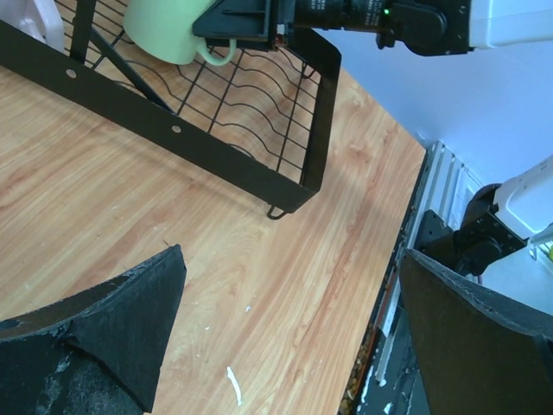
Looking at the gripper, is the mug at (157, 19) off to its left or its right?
Left, judging by the image.

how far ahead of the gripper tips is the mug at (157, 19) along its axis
29.3cm forward.

